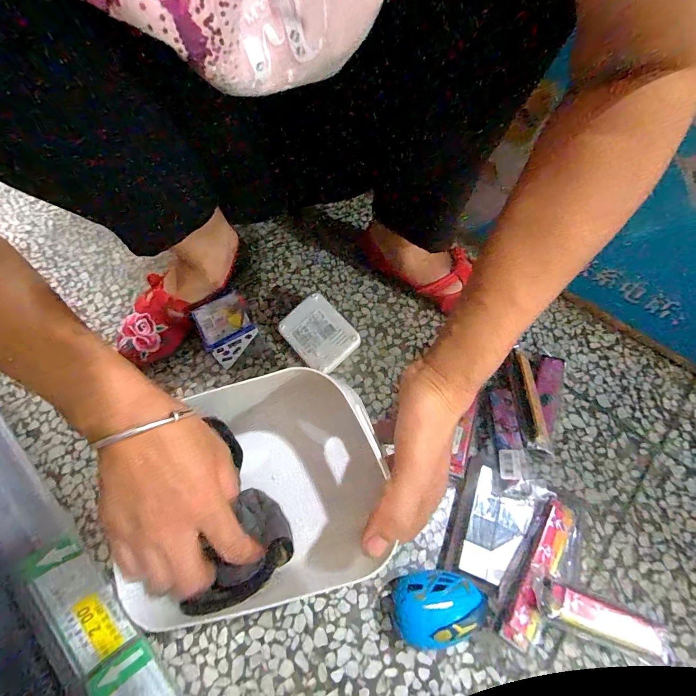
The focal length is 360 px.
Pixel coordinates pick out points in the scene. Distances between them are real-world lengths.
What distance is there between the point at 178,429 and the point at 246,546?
0.312 ft

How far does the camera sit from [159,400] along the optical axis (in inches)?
9.85

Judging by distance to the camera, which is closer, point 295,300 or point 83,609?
point 83,609

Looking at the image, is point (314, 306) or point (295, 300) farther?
point (295, 300)

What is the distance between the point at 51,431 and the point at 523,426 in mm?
540

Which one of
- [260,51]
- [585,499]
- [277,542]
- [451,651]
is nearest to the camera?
[260,51]

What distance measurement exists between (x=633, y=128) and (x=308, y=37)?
6.84 inches

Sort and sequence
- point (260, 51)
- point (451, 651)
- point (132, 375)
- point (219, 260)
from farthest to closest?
point (219, 260) → point (451, 651) → point (132, 375) → point (260, 51)

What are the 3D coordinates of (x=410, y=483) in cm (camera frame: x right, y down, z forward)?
(3.6, 7.9, 21.2)

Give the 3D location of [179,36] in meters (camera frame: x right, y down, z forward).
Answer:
(-0.071, -0.133, 0.155)

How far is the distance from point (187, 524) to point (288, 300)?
342 mm

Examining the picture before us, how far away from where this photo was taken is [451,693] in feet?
1.03

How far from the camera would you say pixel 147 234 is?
36.0cm

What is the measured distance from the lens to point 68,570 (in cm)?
27.5

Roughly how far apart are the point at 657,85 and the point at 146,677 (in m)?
0.46

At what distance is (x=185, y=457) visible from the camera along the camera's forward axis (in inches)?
9.69

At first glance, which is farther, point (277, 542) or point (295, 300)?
point (295, 300)

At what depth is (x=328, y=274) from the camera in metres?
0.55

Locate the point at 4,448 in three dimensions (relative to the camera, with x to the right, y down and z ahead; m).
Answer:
(-0.307, 0.089, 0.325)

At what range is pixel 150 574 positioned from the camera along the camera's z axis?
0.24 metres

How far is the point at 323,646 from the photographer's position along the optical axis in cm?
32.9

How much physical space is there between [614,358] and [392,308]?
0.965 feet

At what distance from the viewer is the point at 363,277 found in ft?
1.76
